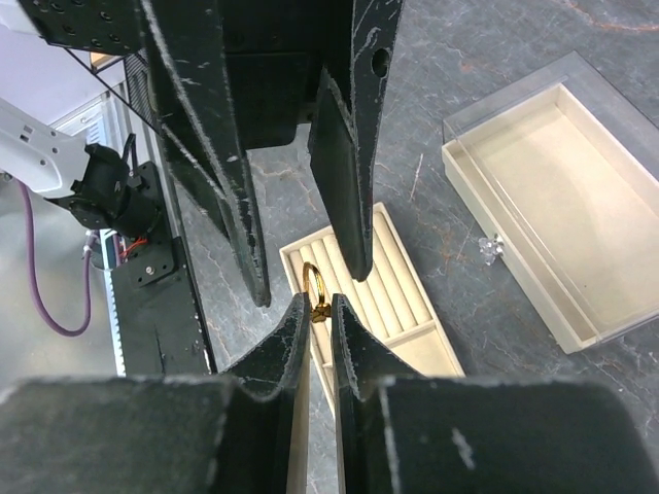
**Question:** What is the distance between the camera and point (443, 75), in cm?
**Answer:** Around 52.5 cm.

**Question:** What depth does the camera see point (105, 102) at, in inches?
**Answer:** Around 28.2 in.

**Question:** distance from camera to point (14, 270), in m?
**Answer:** Around 0.642 m.

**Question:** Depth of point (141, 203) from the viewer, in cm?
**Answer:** Around 54.8 cm.

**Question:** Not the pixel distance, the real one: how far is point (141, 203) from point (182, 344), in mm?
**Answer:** Around 201 mm.

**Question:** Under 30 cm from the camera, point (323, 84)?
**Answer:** Yes.

